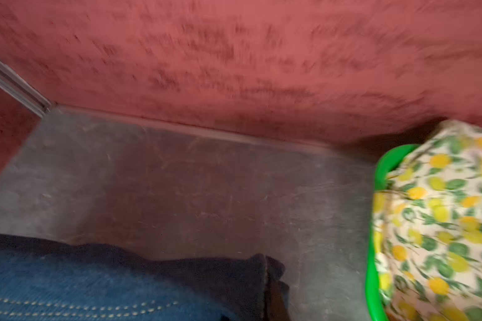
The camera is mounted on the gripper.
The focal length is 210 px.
Say the cloth at pixel (463,213) is blown leftward. Does it drift toward the edge or the middle of the image?

the middle

Would the horizontal pixel coordinate of the centre be larger than that of the cloth at pixel (463,213)?

no

